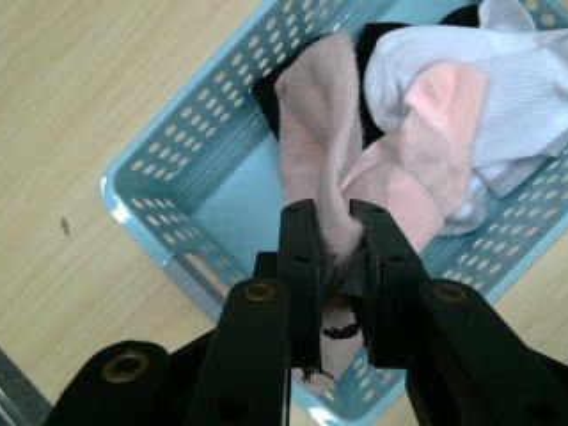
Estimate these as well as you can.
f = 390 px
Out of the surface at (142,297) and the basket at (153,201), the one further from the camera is the surface at (142,297).
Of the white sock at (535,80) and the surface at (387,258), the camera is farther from the white sock at (535,80).
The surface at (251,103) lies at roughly 29.8 cm from the camera.
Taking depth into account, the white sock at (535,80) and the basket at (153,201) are 26.5 cm apart.
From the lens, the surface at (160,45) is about 31.7 cm away.
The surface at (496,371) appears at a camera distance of 5.1 cm.
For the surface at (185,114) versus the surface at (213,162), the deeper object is the surface at (213,162).
